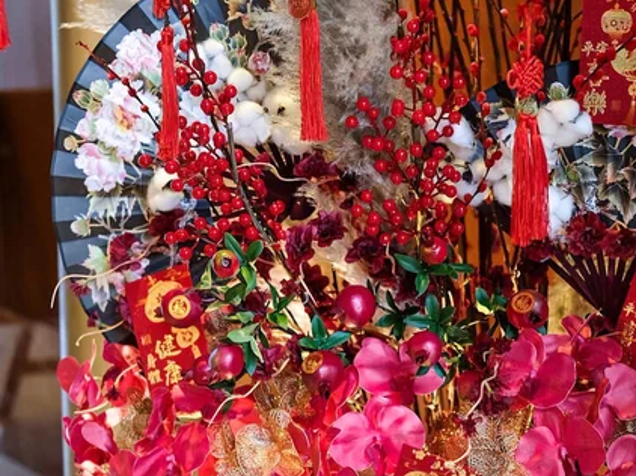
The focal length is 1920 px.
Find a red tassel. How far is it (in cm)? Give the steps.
Position in the image: (528, 151)
Opposite edges: (528, 12), (528, 244)
Apparent size = 244 - 12 = 232 px
Actual size ≈ 21.8 cm
Distance from the camera = focal length · actual size / apparent size = 1920 · 21.8 / 232 = 180.4 cm
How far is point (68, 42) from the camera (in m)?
2.65
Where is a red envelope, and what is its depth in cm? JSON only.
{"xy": [623, 38], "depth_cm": 187.1}
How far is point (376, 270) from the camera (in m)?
1.82
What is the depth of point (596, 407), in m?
1.80
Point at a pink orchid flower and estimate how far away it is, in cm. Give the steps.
Position in the image: (376, 437)
Opposite edges: (329, 452), (422, 422)
Apparent size = √((422 - 329)² + (452 - 422)²) = 98 px
Actual size ≈ 9.0 cm
Distance from the camera = focal length · actual size / apparent size = 1920 · 9.0 / 98 = 176.3 cm
